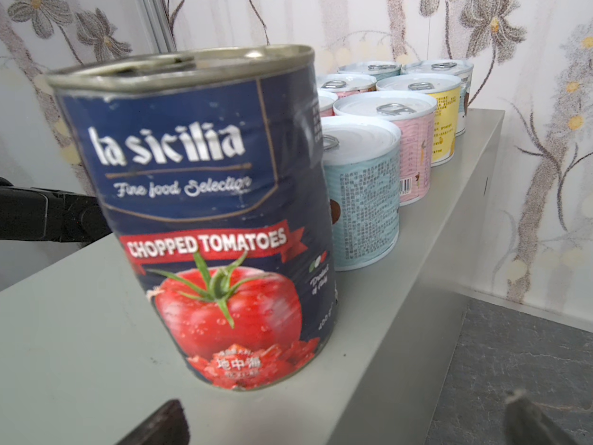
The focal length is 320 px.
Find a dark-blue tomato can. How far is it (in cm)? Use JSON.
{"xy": [213, 219], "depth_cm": 9.0}
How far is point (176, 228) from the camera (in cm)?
9.2
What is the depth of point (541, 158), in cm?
52.6
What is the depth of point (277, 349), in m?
0.12
